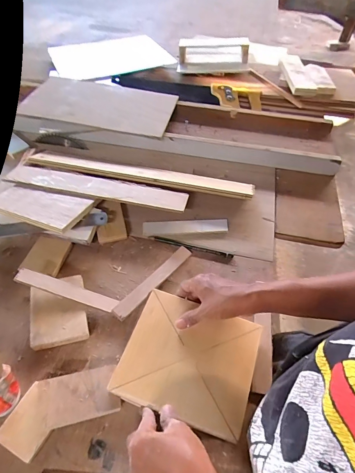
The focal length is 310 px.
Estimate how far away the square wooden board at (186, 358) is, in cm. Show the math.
Edge pixels: (126, 345), (249, 393)
Physical span ≈ 17.4 cm
Apparent span = sqrt((249 - 126)^2 + (393 - 345)^2) = 132 px
Depth = focal length * physical span / apparent span = 310 * 17.4 / 132 = 40.9 cm
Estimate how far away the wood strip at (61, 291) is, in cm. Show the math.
Edge pixels: (17, 273), (115, 306)
Physical span ≈ 15.6 cm
Apparent span = sqrt((115 - 17)^2 + (306 - 273)^2) = 103 px
Depth = focal length * physical span / apparent span = 310 * 15.6 / 103 = 47.0 cm
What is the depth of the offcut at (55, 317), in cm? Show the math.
Edge pixels: (62, 278), (62, 345)
Physical span ≈ 10.2 cm
Apparent span = 345 - 278 = 67 px
Depth = focal length * physical span / apparent span = 310 * 10.2 / 67 = 47.2 cm
